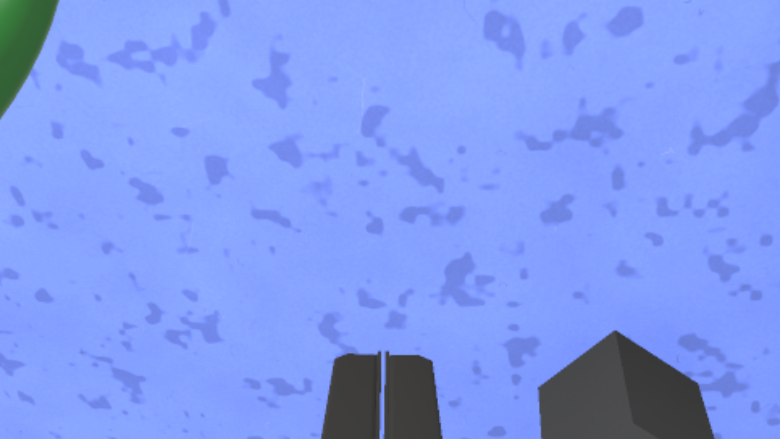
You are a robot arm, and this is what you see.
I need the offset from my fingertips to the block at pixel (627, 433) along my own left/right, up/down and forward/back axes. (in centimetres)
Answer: Seen from the gripper's frame, the fingertips reach the block at pixel (627, 433) by moving 5.0 centimeters right, 3.4 centimeters down and 1.8 centimeters forward.
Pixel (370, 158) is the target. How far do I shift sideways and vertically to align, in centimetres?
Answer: Getting the TCP in line with pixel (370, 158) takes 0.3 centimeters left and 1.3 centimeters up.
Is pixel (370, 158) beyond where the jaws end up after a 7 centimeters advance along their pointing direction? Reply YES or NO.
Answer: NO
